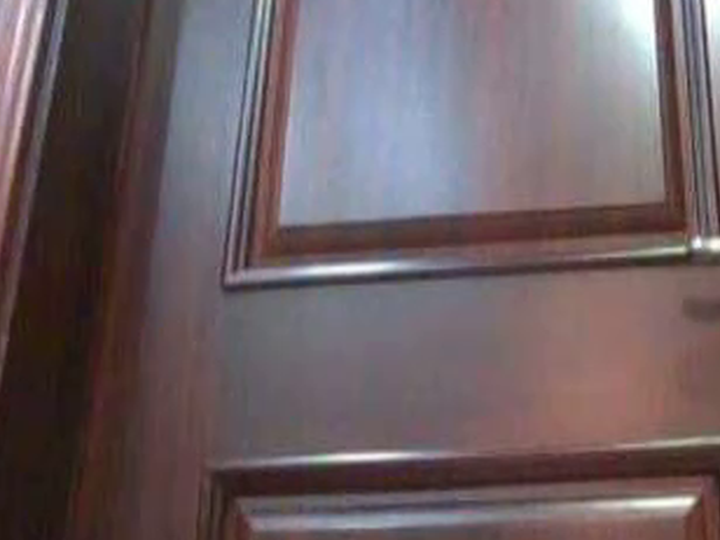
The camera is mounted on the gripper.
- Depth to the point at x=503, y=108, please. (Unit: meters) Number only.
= 0.739
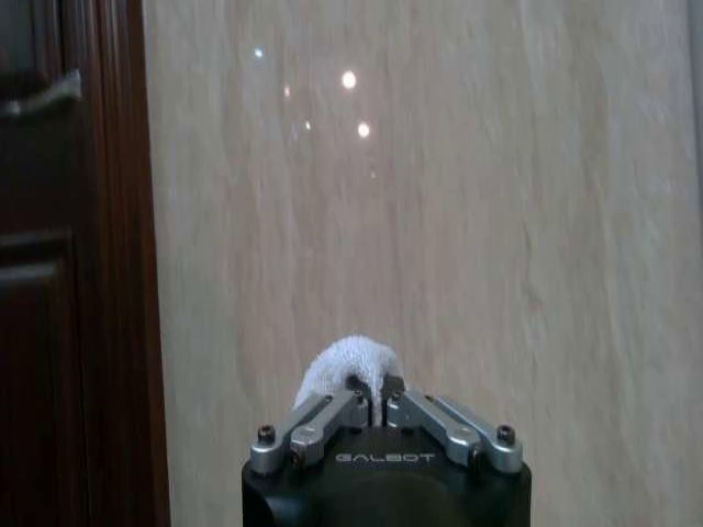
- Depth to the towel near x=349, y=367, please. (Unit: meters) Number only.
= 0.175
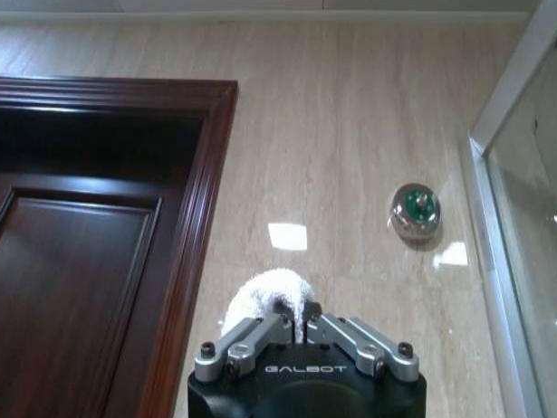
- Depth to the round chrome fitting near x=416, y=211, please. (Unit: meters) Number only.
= 0.516
